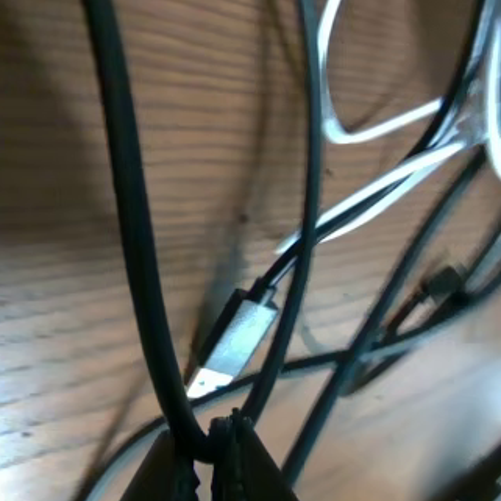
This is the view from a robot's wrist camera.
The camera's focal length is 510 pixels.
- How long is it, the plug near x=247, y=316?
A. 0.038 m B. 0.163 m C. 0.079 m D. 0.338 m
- A
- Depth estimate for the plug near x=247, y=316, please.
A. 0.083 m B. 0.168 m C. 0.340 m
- B
